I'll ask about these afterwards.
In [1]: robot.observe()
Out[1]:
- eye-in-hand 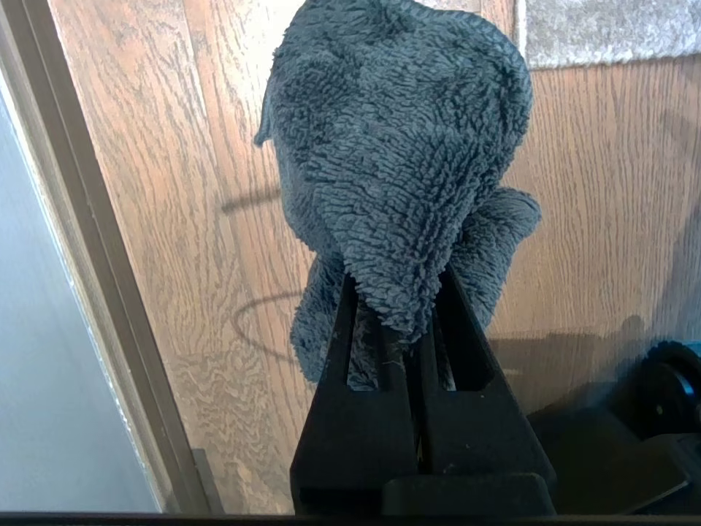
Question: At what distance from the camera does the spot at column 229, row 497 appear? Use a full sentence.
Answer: The distance between the camera and the spot at column 229, row 497 comes out to 0.649 meters.

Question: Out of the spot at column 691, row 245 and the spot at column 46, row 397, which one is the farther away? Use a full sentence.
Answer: Of the spot at column 691, row 245 and the spot at column 46, row 397, the one with the larger depth is the spot at column 691, row 245.

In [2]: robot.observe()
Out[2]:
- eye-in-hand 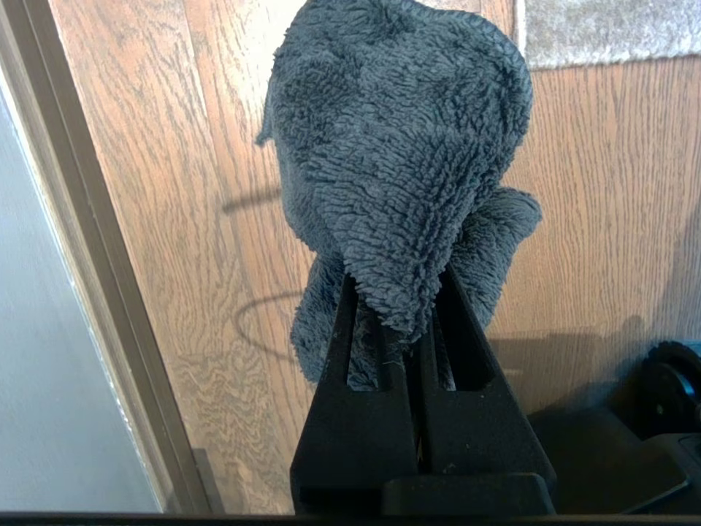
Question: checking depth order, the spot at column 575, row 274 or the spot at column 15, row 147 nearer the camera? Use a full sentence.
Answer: Of the spot at column 575, row 274 and the spot at column 15, row 147, nearest the camera position is the spot at column 15, row 147.

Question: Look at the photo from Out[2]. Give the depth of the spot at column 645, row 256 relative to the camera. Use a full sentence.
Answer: From where the picture was taken, the spot at column 645, row 256 is about 0.496 meters away.

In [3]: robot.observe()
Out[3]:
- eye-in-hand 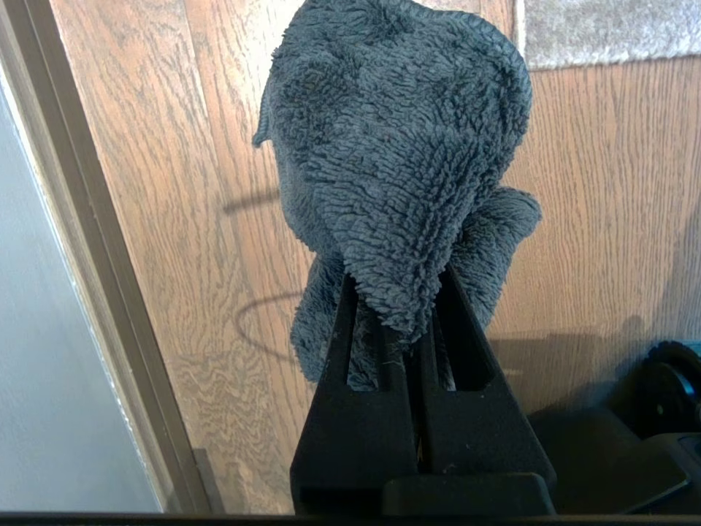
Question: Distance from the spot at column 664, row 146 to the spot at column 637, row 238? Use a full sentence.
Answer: Between the spot at column 637, row 238 and the spot at column 664, row 146, the distance is 0.094 meters.

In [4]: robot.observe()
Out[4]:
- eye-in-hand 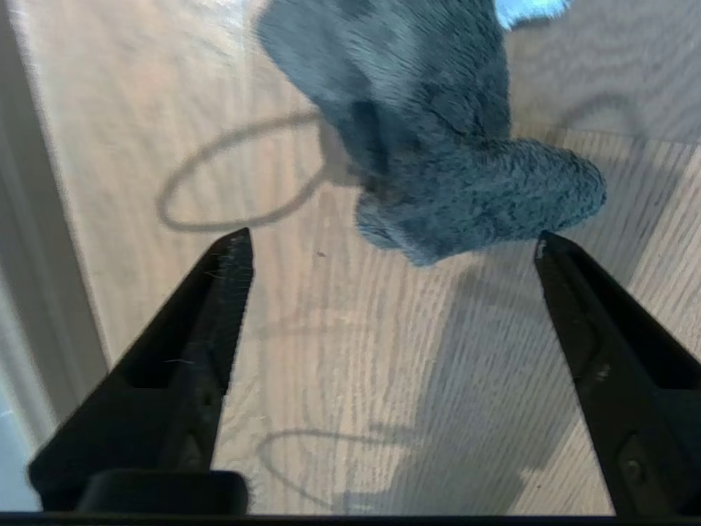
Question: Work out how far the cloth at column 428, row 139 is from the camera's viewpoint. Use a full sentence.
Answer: The cloth at column 428, row 139 sits 0.181 meters from the camera.

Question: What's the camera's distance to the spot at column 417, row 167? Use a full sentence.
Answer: Measured from the camera, the spot at column 417, row 167 is 0.192 meters away.

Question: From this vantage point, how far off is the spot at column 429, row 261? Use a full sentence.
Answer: The distance between the lens and the spot at column 429, row 261 is 0.242 meters.

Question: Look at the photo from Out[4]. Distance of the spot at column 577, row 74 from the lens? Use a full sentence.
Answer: Relative to the camera, the spot at column 577, row 74 sits at a depth of 0.213 meters.

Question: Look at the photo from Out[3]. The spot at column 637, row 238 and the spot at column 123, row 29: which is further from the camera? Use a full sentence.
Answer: Seen from the camera, of the spot at column 637, row 238 and the spot at column 123, row 29 the further one is the spot at column 637, row 238.

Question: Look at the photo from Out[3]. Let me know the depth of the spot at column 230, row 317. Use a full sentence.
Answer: The spot at column 230, row 317 is at a depth of 0.539 meters.

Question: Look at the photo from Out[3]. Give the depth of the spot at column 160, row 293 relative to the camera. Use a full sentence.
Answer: The distance between the lens and the spot at column 160, row 293 is 0.528 meters.

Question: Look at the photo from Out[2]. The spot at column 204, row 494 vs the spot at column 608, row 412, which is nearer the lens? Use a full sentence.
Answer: Comparing the spot at column 204, row 494 and the spot at column 608, row 412, the smaller distance from the camera belongs to the spot at column 608, row 412.

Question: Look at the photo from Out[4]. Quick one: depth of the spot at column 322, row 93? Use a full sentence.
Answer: The distance between the camera and the spot at column 322, row 93 comes out to 0.197 meters.

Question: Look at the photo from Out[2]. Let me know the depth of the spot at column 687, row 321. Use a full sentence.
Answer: The z-distance from the camera to the spot at column 687, row 321 is 0.524 meters.

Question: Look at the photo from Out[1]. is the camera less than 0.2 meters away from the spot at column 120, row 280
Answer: No.

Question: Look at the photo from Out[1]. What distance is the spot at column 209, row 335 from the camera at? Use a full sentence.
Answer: The photo places the spot at column 209, row 335 at a depth of 0.547 meters.

